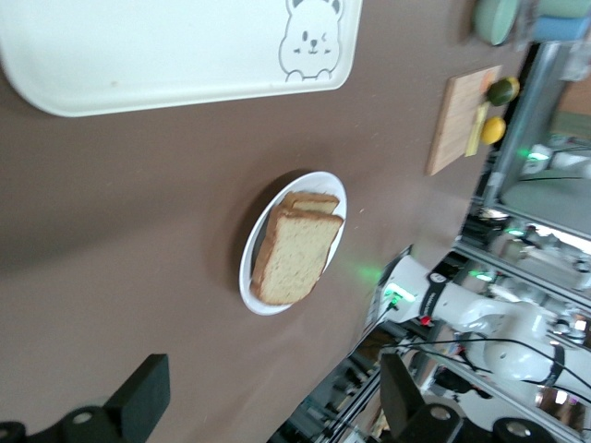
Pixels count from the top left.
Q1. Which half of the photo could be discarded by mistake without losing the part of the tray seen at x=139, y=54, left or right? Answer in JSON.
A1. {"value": "right"}

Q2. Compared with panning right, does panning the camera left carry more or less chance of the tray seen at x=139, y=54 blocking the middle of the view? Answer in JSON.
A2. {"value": "more"}

